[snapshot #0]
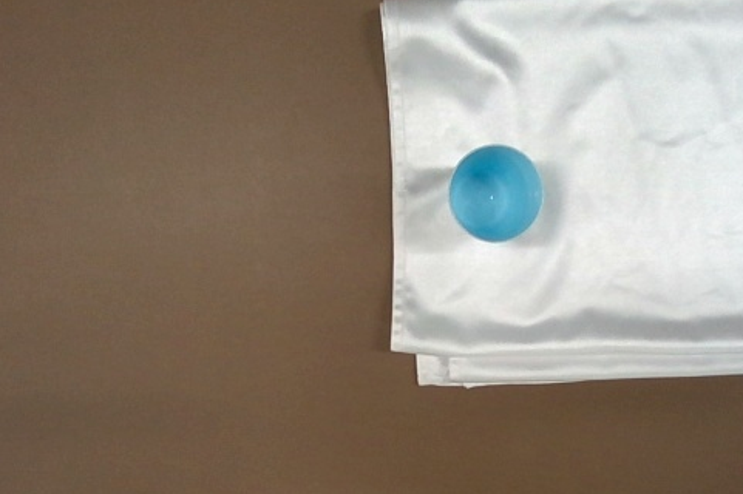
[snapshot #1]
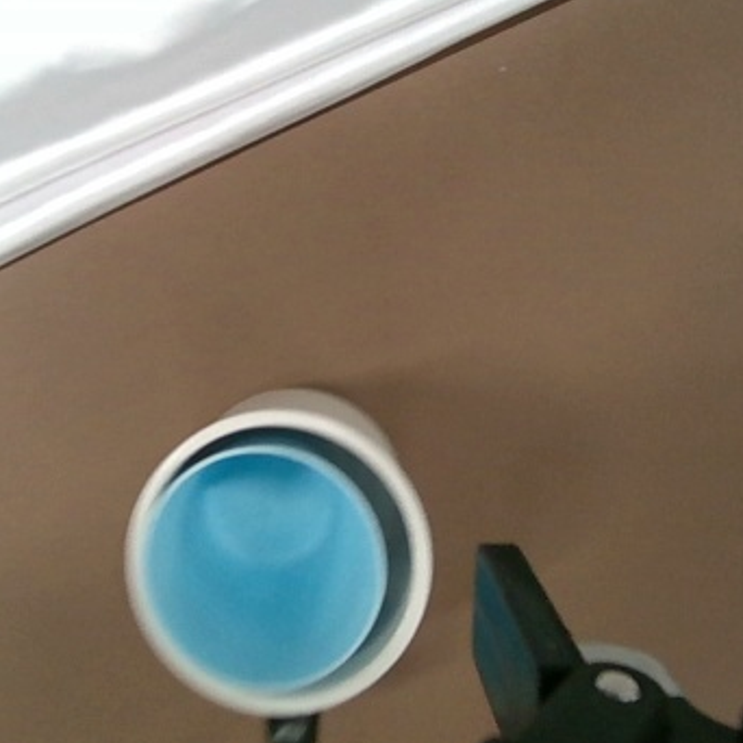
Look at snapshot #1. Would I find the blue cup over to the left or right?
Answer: left
